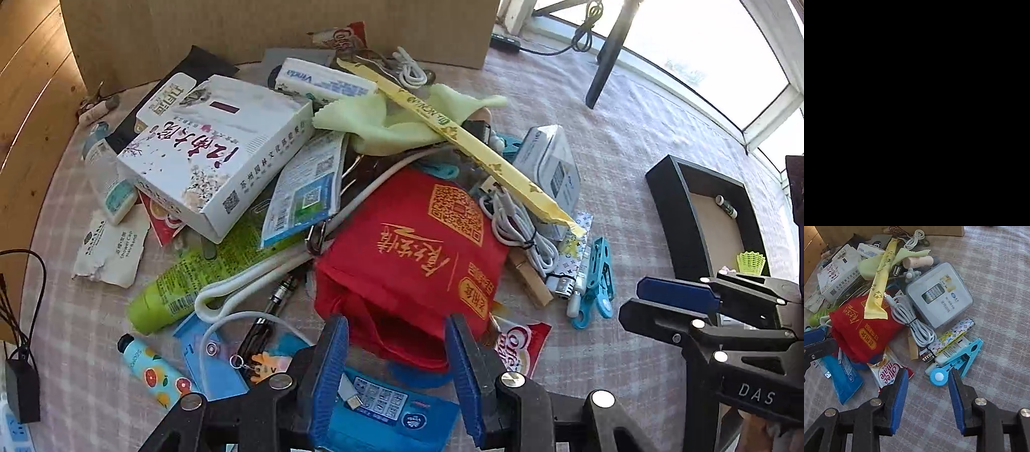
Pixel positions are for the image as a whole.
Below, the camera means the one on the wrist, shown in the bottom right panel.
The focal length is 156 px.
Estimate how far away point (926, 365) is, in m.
0.204
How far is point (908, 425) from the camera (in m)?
0.182
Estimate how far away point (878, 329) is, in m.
0.201
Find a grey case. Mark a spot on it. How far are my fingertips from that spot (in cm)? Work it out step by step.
Where the fingertips would meet: at (928, 375), depth ≈ 12.9 cm
Grey case: at (939, 295), depth ≈ 18.7 cm
Ahead = object depth - fingertip depth = 18.7 - 12.9 = 5.8 cm
Right of the fingertips ≈ 1.3 cm
Down from the fingertips ≈ -8.2 cm
Distance = sqrt(ahead^2 + right^2 + down^2) = sqrt(5.8^2 + 1.3^2 + (-8.2)^2) = 10.1 cm
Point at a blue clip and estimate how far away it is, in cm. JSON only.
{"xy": [960, 358], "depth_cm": 18.1}
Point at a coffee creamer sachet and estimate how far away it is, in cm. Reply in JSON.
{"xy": [886, 373], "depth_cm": 21.1}
